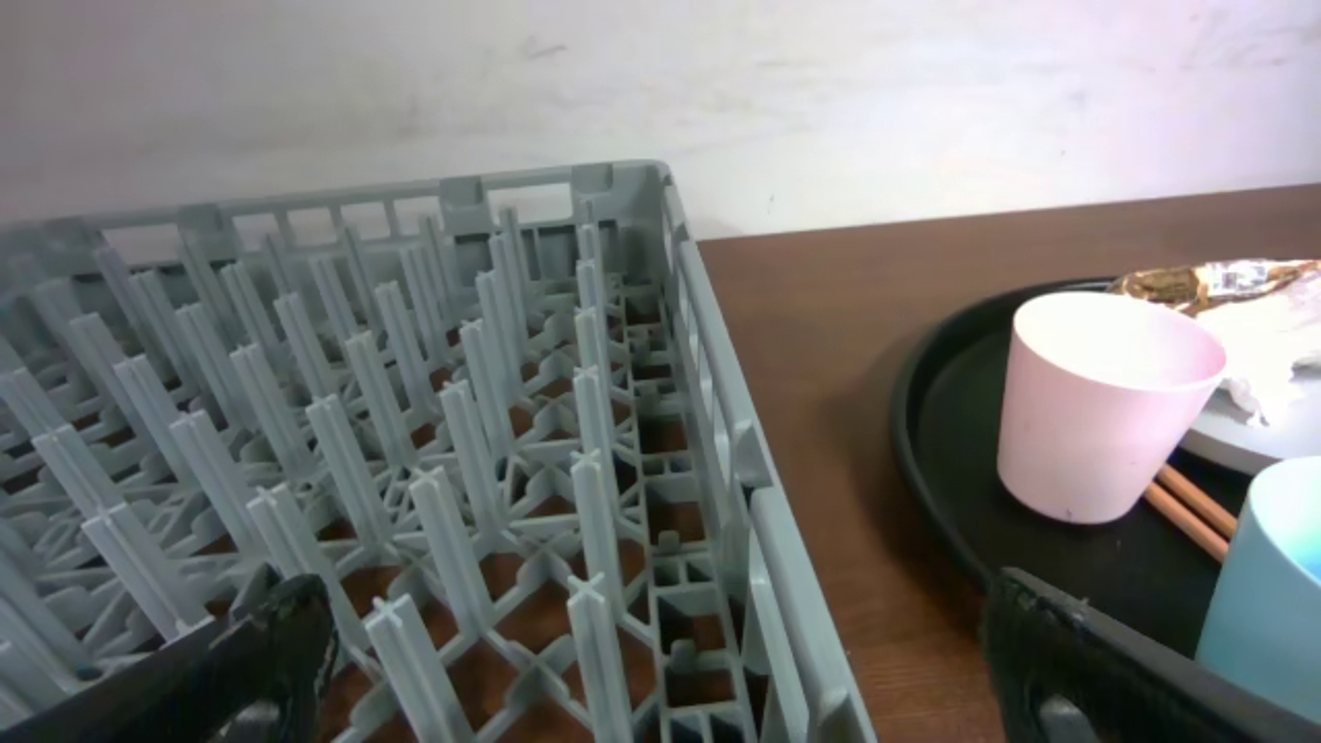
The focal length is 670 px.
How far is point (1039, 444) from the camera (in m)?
0.286
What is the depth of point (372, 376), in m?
0.318
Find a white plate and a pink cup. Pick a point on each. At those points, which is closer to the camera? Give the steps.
White plate: pixel (1245, 446), depth ≈ 33.0 cm
Pink cup: pixel (1117, 362), depth ≈ 29.7 cm
Comparison: 29.7 < 33.0
Closer: pink cup
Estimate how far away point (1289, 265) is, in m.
0.376
